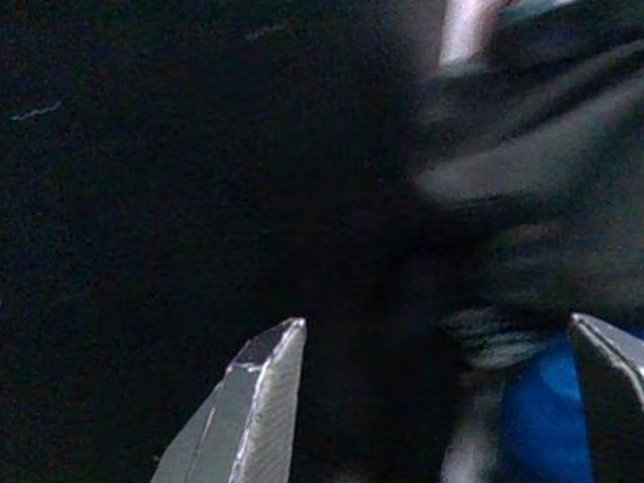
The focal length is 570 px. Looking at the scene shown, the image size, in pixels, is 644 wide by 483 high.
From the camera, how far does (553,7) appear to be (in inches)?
9.73

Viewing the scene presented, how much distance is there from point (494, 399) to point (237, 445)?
216mm

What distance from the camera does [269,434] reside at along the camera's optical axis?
0.083 meters

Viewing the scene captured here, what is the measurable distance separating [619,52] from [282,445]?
211 millimetres

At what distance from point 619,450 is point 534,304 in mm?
147

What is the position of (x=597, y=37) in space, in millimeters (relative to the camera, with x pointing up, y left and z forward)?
(86, -116, 234)

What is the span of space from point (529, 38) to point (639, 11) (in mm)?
46

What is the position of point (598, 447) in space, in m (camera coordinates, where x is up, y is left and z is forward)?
(-0.035, -0.048, 0.093)

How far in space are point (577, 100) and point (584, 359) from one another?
156mm

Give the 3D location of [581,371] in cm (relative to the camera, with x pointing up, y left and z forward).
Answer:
(-2.5, -4.9, 10.2)

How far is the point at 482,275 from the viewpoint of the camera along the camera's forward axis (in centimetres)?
24.7

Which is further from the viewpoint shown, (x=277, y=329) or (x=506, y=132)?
(x=506, y=132)

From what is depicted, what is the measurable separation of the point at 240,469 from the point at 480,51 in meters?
0.248

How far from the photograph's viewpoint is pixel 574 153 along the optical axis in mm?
213

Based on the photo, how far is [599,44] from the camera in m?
0.233

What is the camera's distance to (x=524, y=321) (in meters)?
0.233

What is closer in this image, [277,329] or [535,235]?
[277,329]

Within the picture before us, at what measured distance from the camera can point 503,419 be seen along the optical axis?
25.5 centimetres

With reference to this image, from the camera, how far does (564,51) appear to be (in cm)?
24.1

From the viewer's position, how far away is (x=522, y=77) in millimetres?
250
